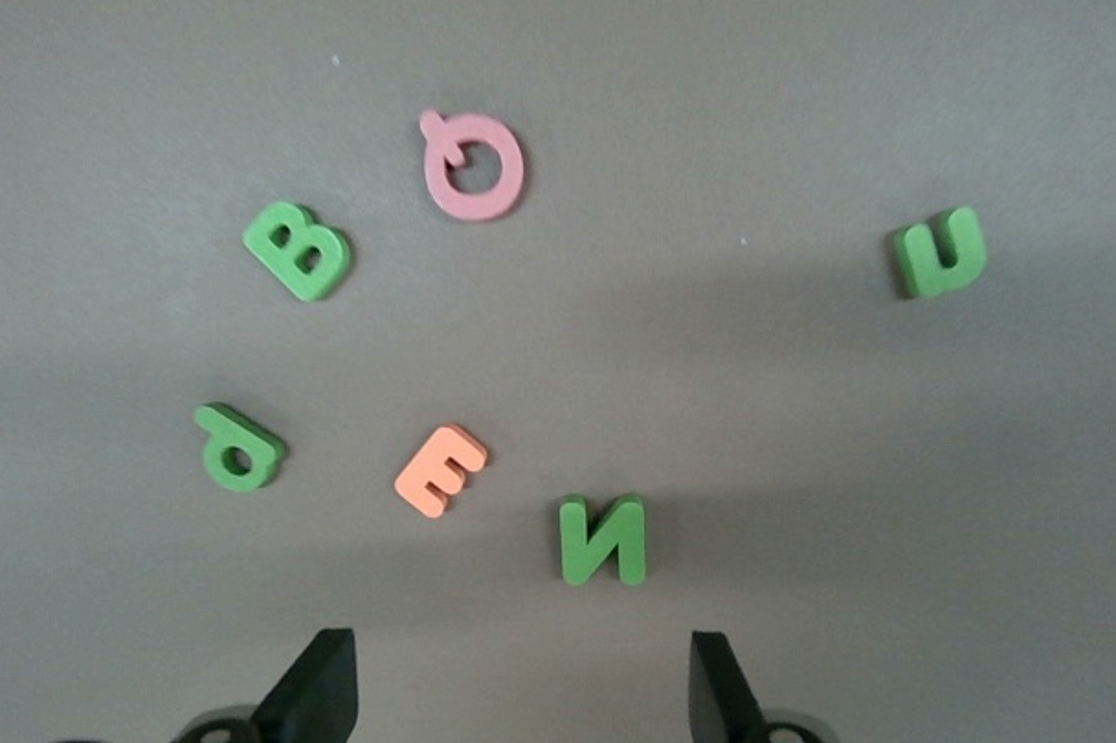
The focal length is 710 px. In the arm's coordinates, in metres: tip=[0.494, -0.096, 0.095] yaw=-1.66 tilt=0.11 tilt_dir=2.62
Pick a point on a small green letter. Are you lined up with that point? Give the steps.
Small green letter: at (619, 534)
Spot straight below the gripper: (550, 531)
Error right in the image ≈ 0.026 m
Error up in the image ≈ 0.001 m
Image right, in the arm's axes = (cos(yaw), sin(yaw)) = (cos(-1.66), sin(-1.66)) = (-0.089, -0.996)
Image up, in the arm's axes = (-sin(yaw), cos(yaw)) = (0.996, -0.089)
Move = error right × image right + error up × image up = 0.026 × (-0.089, -0.996) + 0.001 × (0.996, -0.089) = (-0.001, -0.026) m
Target = tip + move = (0.494, -0.096) + (-0.001, -0.026) = (0.493, -0.122) m
Distance to move = √((-0.001)² + (-0.026)²) = 0.026 m
Lined up (within 0.02 m)? 0.026 ≥ 0.02, so no
